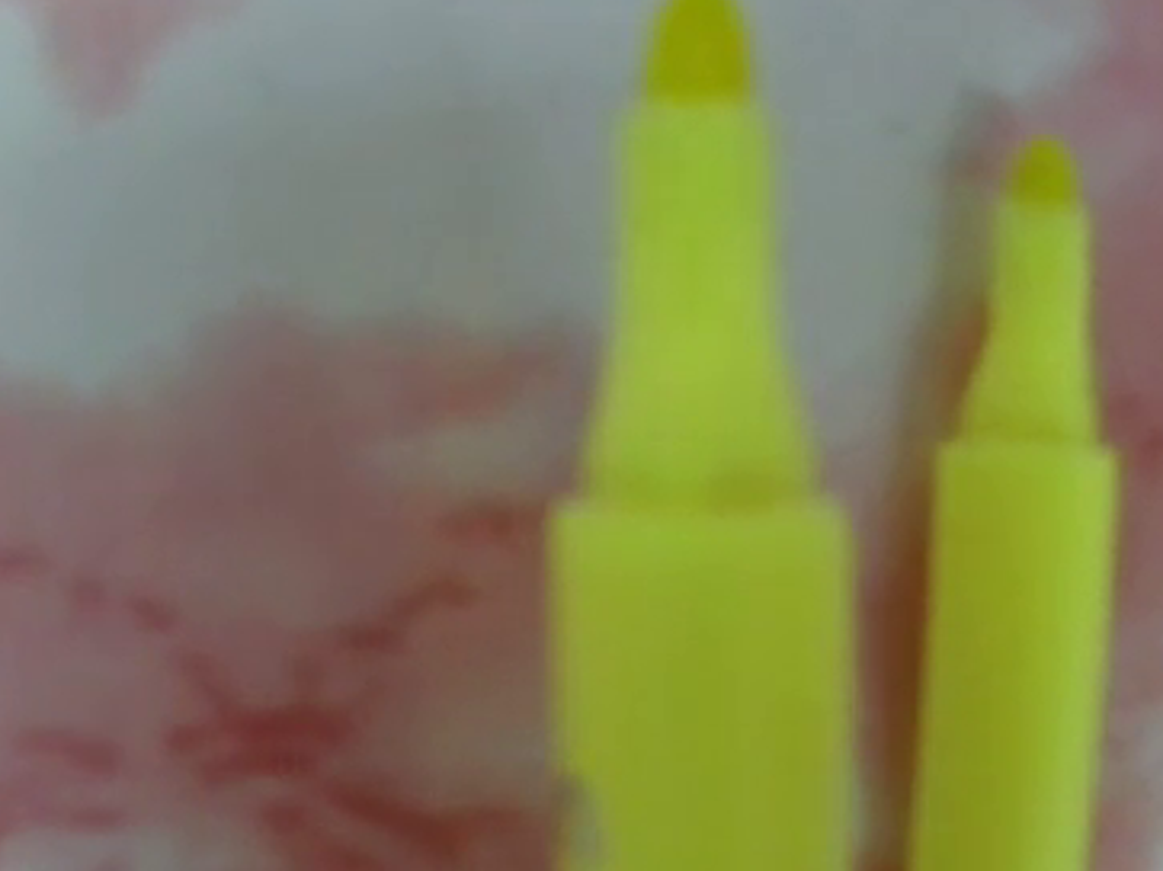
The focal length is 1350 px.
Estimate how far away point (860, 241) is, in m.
0.109
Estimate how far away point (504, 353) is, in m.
0.100
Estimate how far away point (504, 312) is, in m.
0.100
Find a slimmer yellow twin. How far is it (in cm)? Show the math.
Location: (1014, 638)
Opposite edges: (928, 620), (1110, 634)
Apparent span = sqrt((1110 - 928)^2 + (634 - 620)^2) = 183 px
Actual span ≈ 1.5 cm
Distance from the camera = focal length * actual span / apparent span = 1350 * 1.5 / 183 = 11.1 cm
